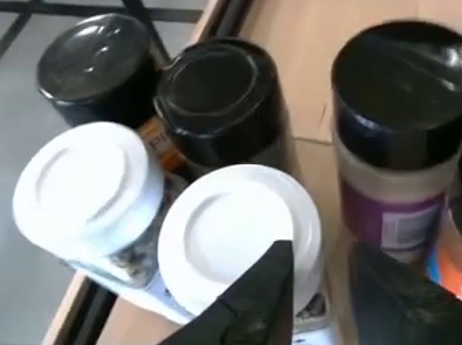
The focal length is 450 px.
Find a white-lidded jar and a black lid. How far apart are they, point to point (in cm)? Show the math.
White-lidded jar: at (247, 208), depth ≈ 11.7 cm
Black lid: at (407, 75), depth ≈ 12.8 cm
Offset in the image plane ≈ 5.9 cm
Depth offset = 12.8 - 11.7 = 1.1 cm
Total distance = √(offset in the image plane² + depth offset²) = √(5.9² + 1.1²) = 6.0 cm
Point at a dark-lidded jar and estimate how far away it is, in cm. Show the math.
Pixel: (220, 103)
Opposite edges: (157, 108), (284, 104)
Apparent size = √((284 - 157)² + (108 - 104)²) = 127 px
Physical size ≈ 4.2 cm
Distance from the camera = focal length · physical size / apparent size = 450 · 4.2 / 127 = 14.9 cm
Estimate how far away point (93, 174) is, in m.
0.132
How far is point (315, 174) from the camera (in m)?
0.246
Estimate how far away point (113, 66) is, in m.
0.149
